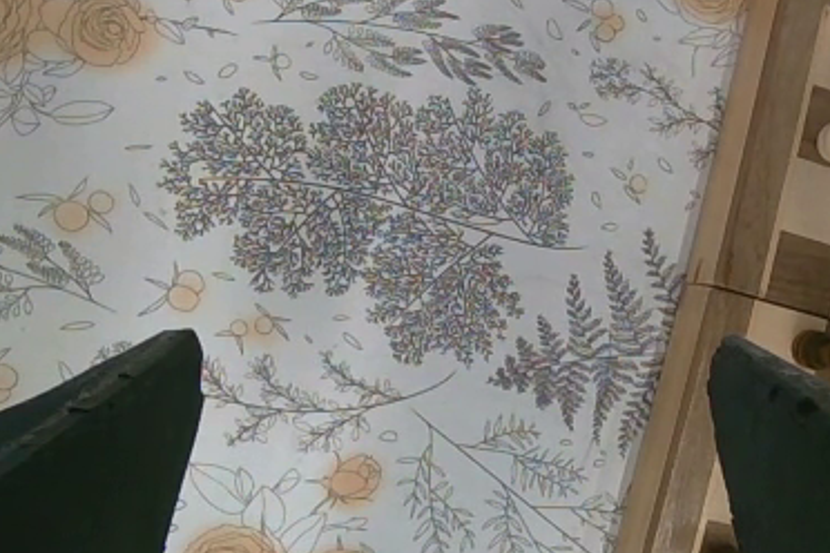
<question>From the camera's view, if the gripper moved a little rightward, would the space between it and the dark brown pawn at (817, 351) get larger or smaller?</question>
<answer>smaller</answer>
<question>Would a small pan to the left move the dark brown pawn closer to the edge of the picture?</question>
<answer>yes</answer>
